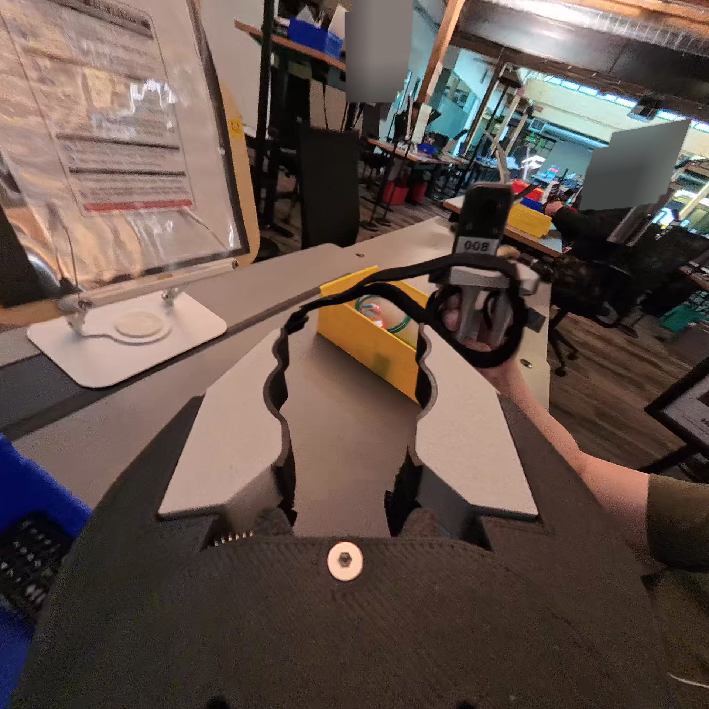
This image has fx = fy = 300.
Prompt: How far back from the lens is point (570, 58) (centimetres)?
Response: 441.5

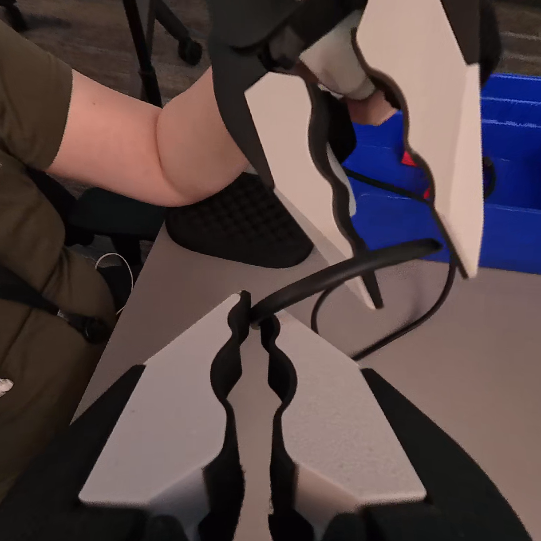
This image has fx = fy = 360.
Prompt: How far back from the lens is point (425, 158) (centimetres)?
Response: 12.6

